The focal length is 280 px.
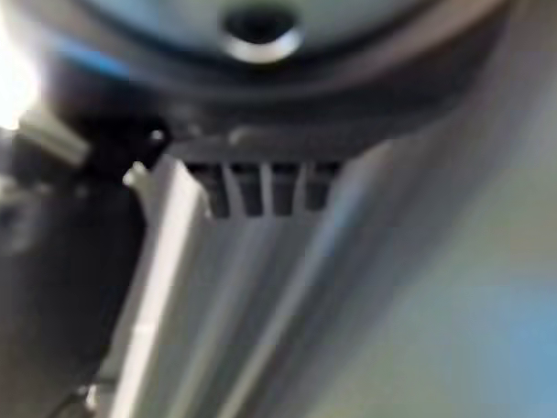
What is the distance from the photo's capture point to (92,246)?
0.203ft

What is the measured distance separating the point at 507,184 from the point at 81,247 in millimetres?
188

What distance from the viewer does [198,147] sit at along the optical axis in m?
0.07

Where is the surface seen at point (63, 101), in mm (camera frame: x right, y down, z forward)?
(-40, -20, 52)

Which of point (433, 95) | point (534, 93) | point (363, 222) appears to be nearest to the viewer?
point (433, 95)

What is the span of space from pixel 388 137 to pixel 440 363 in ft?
0.62

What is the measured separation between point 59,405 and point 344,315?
0.18 metres

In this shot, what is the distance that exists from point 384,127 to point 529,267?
6.09 inches

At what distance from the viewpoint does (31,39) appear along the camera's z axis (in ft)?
0.15

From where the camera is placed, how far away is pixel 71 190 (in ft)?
0.19

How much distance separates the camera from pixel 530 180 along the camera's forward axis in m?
0.14

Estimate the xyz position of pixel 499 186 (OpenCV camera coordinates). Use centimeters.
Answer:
(11.8, -1.2, 15.0)

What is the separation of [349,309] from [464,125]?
0.14 m

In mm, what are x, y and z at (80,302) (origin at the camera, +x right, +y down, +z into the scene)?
(-47, 22, 64)

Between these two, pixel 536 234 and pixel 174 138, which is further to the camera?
pixel 536 234

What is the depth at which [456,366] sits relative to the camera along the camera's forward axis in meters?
0.18

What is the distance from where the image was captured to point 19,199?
0.172 ft

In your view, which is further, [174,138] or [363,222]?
[363,222]

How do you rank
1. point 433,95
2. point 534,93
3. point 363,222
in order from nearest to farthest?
point 433,95
point 534,93
point 363,222

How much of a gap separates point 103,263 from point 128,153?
0.03m

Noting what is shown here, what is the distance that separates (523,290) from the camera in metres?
0.16

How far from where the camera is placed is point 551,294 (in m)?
0.15

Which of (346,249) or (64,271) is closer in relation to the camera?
(64,271)
